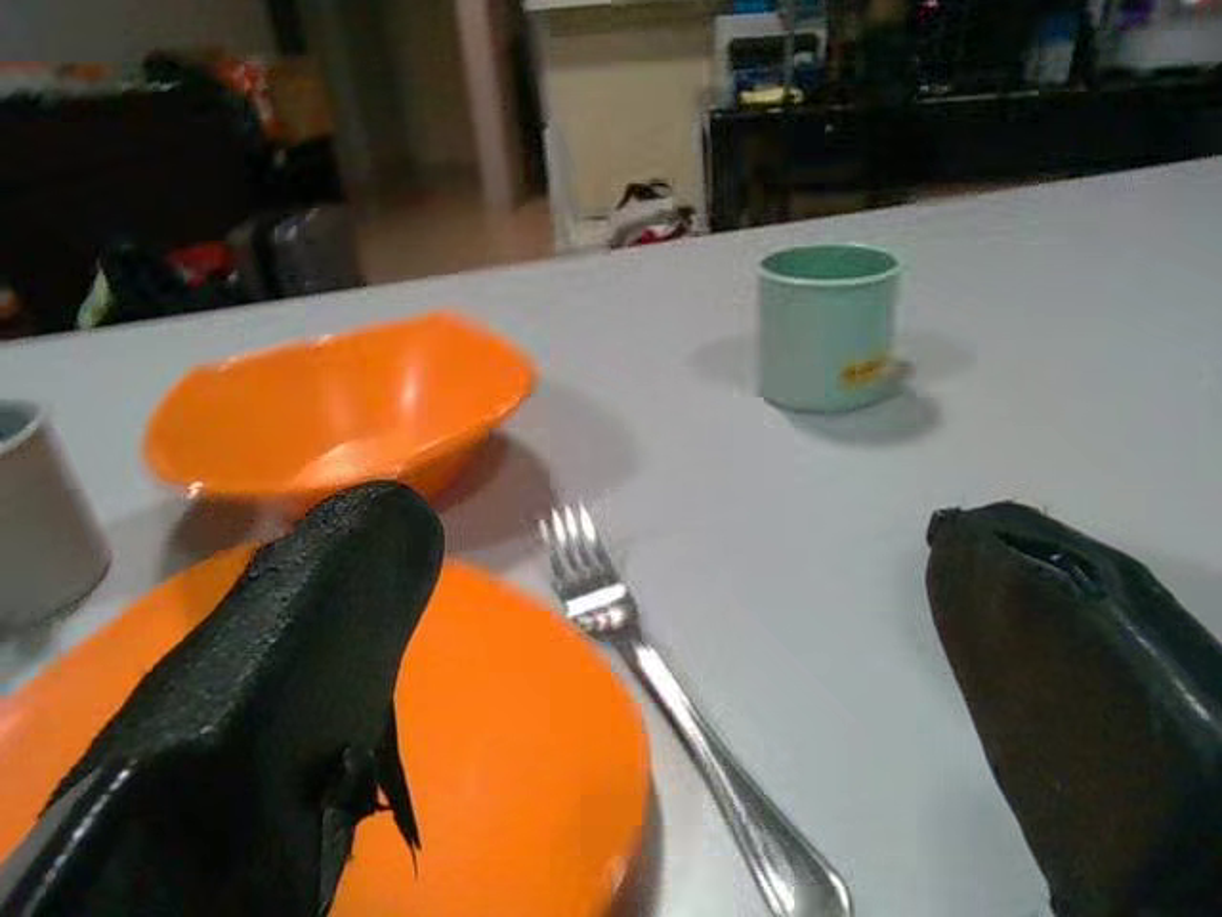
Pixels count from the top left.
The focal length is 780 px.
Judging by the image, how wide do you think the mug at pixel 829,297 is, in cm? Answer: The mug at pixel 829,297: about 6.8 cm.
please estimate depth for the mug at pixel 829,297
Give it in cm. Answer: Estimated at 38.3 cm.
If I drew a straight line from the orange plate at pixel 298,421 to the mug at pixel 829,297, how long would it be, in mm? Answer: Roughly 283 mm in a straight line.
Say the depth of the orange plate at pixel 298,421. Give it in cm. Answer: Somewhere near 41.7 cm.
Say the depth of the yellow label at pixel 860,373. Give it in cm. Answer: Somewhere near 41.0 cm.
